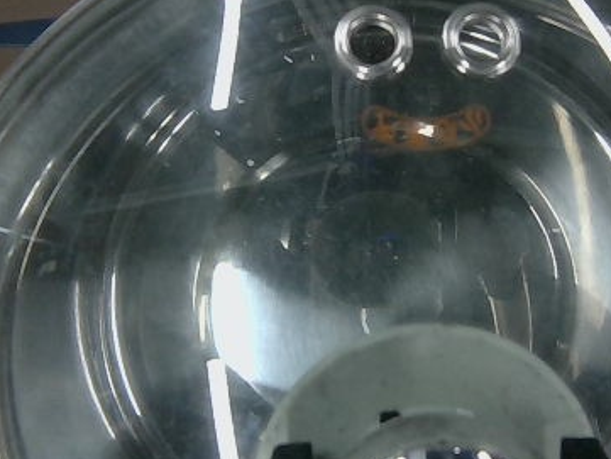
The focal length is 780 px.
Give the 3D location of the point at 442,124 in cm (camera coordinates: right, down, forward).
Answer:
(4.2, -3.3, 23.9)

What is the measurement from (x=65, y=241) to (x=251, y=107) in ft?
0.195

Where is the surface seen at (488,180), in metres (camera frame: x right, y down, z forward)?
(0.058, -0.016, 0.246)

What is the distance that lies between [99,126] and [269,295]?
0.079m

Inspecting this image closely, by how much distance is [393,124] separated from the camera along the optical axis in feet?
0.769

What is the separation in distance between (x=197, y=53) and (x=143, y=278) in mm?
73

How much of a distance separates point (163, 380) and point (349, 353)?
101 millimetres

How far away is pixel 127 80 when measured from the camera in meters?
0.193

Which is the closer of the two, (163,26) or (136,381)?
(163,26)

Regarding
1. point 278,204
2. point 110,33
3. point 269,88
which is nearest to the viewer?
point 110,33

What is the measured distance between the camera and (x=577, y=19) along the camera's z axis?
0.599ft

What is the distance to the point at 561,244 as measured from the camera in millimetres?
250

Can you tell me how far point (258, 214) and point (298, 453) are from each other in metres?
0.096

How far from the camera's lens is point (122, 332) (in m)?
0.236

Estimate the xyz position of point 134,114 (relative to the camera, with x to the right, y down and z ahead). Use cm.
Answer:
(-4.3, -2.9, 20.1)

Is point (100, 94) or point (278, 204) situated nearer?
point (100, 94)

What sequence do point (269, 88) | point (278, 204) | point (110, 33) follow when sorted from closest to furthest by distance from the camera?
point (110, 33) → point (269, 88) → point (278, 204)

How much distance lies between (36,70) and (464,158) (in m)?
0.128

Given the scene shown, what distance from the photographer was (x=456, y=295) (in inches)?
10.43

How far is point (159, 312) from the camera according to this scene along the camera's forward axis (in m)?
0.240

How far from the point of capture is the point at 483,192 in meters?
0.248

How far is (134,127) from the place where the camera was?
20.5 cm

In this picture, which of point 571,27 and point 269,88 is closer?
point 571,27
